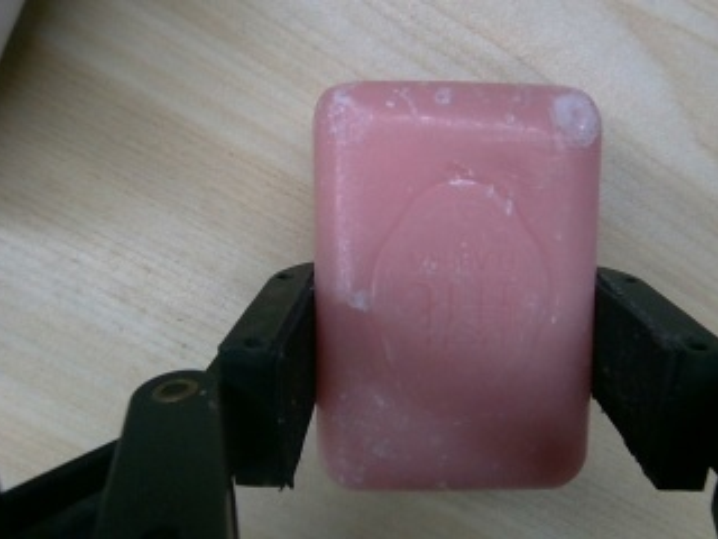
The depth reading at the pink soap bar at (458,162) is 7.5cm.
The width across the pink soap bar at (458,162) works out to 4.6cm.
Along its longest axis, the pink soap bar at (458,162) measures 6.6cm.
